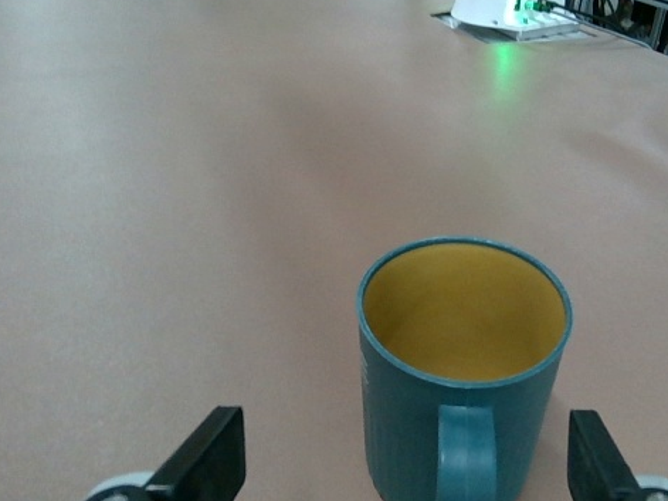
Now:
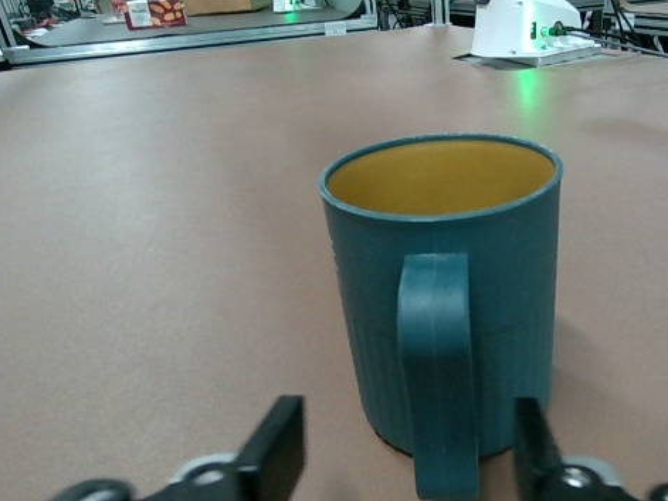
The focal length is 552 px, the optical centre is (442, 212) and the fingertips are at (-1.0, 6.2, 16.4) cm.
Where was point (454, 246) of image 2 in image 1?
[482, 400]
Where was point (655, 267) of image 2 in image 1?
[620, 325]
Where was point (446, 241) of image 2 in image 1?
[475, 398]
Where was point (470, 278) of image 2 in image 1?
[495, 430]
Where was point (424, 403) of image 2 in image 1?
out of view
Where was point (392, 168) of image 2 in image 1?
[416, 274]
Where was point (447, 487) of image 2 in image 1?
out of view
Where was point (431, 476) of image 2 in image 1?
out of view
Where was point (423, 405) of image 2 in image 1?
out of view
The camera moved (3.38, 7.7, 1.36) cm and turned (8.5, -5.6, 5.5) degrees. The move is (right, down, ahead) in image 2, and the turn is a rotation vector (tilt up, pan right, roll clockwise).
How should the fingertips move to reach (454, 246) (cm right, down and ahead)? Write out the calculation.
Match in image 1: (482, 400)
Lens distortion: small
Without the rotation = (482, 400) rotated by (-8.5, 5.6, -5.5) degrees = (565, 492)
Shift in y = 492 − 246 = 246 px
Pixels from centre = 492 − 212 = 280 px
Depth = (focal length × move down − pixels from centre × move ahead) / shift = (552 × 7.7 − 280 × 1.36) / 246 = (4250.4 − 380.8) / 246 = 3869.6 / 246 = 15.7 cm
Right of the camera = (x − centre x) × depth / focal length = (454 − 442) × 15.7 / 552 = 0.3 cm
Down from the camera = (y − centre y) × depth / focal length = (246 − 212) × 15.7 / 552 = 1.0 cm
From the fingertips = (right, down, depth) − fingertips = (0.3, 1.0, 15.7) − (-1.0, 6.2, 16.4) = (1.3, -5.2, -0.7) cm
If I closed now, would that point be between the fingertips? no
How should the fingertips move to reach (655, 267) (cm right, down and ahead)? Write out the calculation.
Match in image 1: (620, 325)
Lens distortion: small
Without the rotation = (620, 325) rotated by (-8.5, 5.6, -5.5) degrees = (706, 398)
Shift in y = 398 − 267 = 131 px
Pixels from centre = 398 − 212 = 186 px
Depth = (focal length × move down − pixels from centre × move ahead) / shift = (552 × 7.7 − 186 × 1.36) / 131 = (4250.4 − 252.96) / 131 = 3997.44 / 131 = 30.5 cm
Right of the camera = (x − centre x) × depth / focal length = (655 − 442) × 30.5 / 552 = 11.8 cm
Down from the camera = (y − centre y) × depth / focal length = (267 − 212) × 30.5 / 552 = 3.0 cm
From the fingertips = (right, down, depth) − fingertips = (11.8, 3.0, 30.5) − (-1.0, 6.2, 16.4) = (12.8, -3.2, 14.1) cm
If I closed now, would that point be between the fingertips? no
